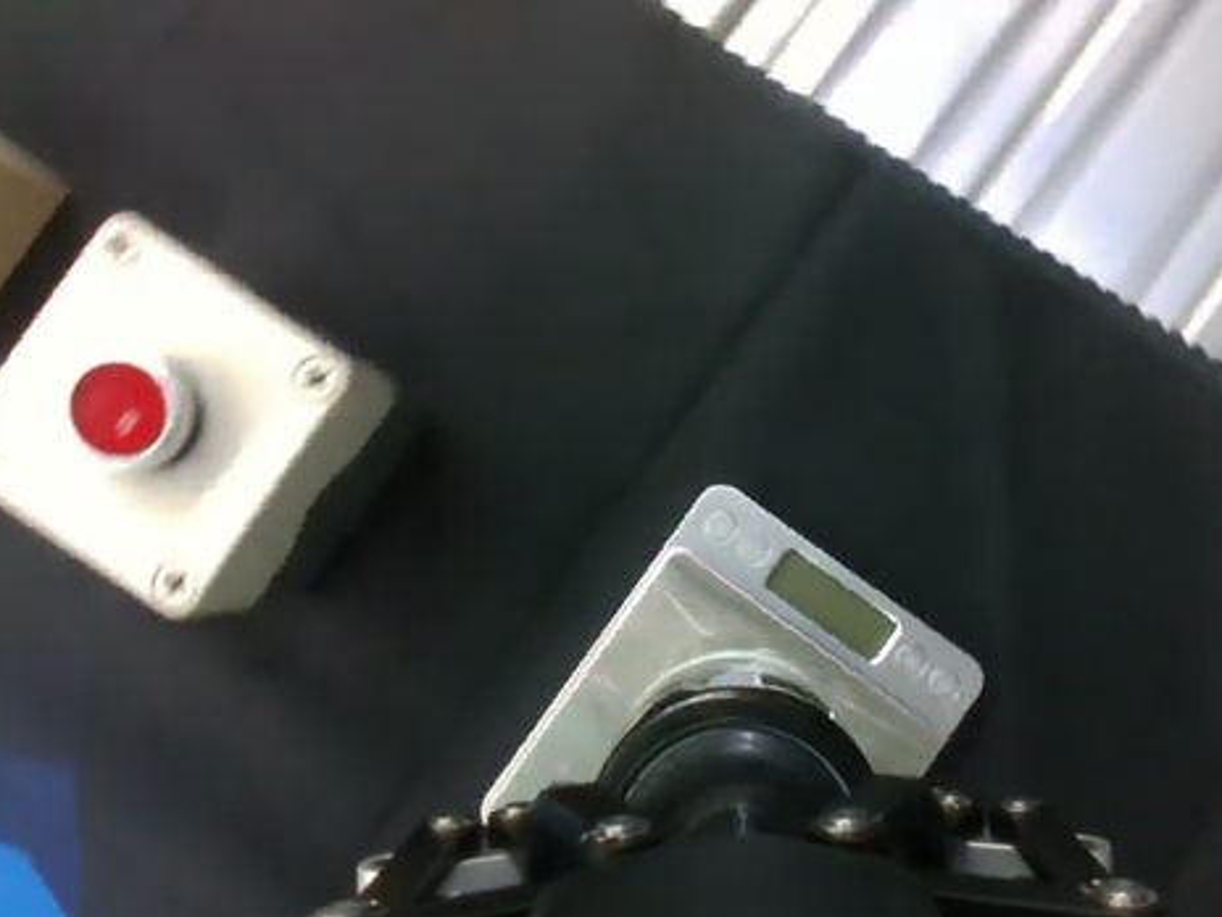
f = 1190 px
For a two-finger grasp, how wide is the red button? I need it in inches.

0.9

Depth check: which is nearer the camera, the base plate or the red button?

red button

